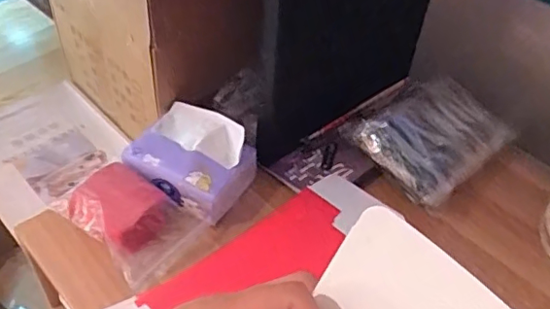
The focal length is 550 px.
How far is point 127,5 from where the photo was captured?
644mm

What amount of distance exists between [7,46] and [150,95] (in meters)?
0.433

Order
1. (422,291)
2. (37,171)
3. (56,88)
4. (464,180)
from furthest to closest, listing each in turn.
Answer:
(56,88) > (37,171) > (464,180) > (422,291)

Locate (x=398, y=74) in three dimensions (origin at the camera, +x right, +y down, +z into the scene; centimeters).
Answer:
(18.5, -12.0, 82.3)

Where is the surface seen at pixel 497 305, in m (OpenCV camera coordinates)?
(0.082, 0.056, 0.203)

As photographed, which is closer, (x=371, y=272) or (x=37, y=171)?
(x=371, y=272)

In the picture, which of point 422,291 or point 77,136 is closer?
point 422,291

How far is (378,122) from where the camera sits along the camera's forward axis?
702 millimetres

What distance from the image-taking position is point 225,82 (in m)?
0.755

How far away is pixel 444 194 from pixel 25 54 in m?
0.759

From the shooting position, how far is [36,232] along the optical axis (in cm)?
65.9

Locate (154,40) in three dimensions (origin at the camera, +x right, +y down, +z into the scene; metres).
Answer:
(-0.137, -0.130, 0.628)

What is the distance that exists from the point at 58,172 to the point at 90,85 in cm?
14.3

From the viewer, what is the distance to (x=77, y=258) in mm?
693

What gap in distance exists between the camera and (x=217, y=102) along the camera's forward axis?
30.30 inches

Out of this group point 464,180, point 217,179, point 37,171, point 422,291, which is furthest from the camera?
point 37,171

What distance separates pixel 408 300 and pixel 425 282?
0.011m

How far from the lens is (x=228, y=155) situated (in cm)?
66.0

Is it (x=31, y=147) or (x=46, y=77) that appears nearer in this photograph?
(x=31, y=147)

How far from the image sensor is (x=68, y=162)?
79.4 cm

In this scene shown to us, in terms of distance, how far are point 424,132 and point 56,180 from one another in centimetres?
50.6

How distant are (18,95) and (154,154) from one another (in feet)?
1.200

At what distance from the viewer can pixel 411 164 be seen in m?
0.682
